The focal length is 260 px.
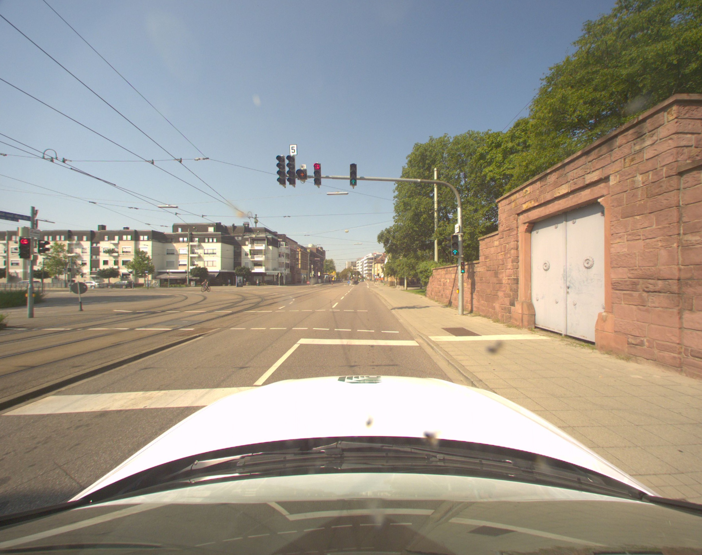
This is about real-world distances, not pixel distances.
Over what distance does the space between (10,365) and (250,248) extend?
211 ft

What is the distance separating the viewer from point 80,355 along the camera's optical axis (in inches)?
223

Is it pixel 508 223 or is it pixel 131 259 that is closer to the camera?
pixel 508 223

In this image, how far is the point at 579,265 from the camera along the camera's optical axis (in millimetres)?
5717

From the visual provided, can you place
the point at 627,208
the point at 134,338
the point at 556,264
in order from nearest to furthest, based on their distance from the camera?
the point at 627,208, the point at 556,264, the point at 134,338

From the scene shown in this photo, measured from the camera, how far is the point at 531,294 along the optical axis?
734cm

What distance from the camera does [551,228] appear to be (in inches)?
260

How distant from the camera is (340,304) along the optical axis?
15778mm

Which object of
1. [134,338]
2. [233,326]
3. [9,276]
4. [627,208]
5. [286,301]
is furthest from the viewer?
[9,276]

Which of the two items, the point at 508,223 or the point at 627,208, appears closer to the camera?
the point at 627,208

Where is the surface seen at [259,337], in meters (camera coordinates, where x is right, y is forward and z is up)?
(-2.60, 7.07, -1.62)

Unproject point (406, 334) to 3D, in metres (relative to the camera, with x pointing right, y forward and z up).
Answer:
(1.42, 7.37, -1.61)

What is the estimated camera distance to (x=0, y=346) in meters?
6.40

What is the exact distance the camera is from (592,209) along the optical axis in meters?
5.39

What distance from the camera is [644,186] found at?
4107 millimetres

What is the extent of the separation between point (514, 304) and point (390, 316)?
4555mm

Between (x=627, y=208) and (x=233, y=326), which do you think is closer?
(x=627, y=208)

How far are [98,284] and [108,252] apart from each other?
11.9m

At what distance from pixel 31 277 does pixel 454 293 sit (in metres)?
84.9

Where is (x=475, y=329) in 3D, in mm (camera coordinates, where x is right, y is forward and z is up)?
(3297, 7219, -1467)

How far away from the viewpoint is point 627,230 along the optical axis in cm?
440

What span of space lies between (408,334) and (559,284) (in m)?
3.86

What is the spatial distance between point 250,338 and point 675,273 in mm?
8112
